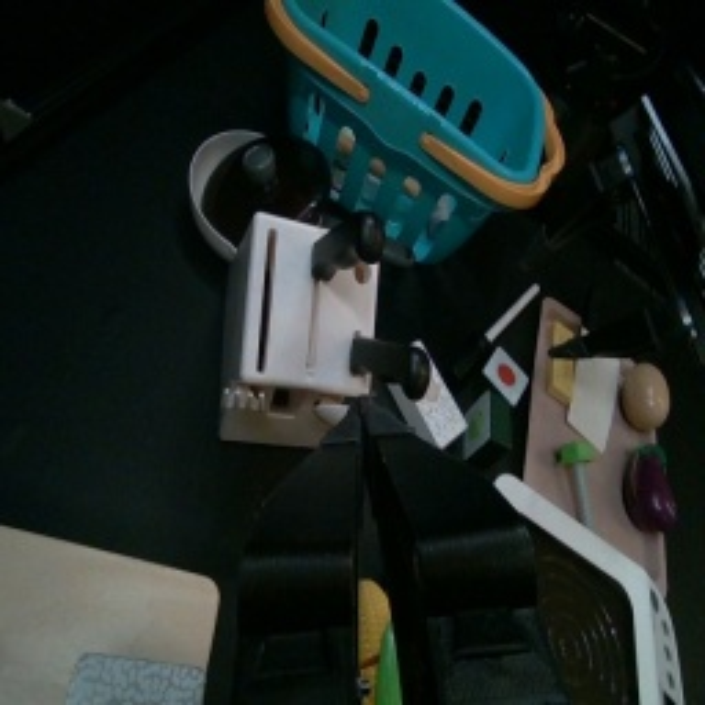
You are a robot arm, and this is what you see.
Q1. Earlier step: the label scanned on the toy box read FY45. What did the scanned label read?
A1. The scanned label read FY45.

Q2. Which of these two is further from the camera: the spot at <472, 111>, the spot at <133, 659>?
A2. The spot at <472, 111>

Q3. Relative to the camera, is the spot at <430, 48> farther off than the white knife block at <287, 309>?
A3. Yes

Q4. Using depth, how far is the spot at <28, 576> from the spot at <254, 205>?
A4. 21.8 centimeters

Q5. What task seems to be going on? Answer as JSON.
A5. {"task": "unclear; possibly handling a black-handled item in the white slotted block"}

Q6. is the camera less than 24 centimeters away from the spot at <400, 67>
A6. No

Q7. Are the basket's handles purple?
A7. No, they're orange.

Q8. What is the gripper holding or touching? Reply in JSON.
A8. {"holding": null, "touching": "unclear; the closed tips are near the white slotted block"}

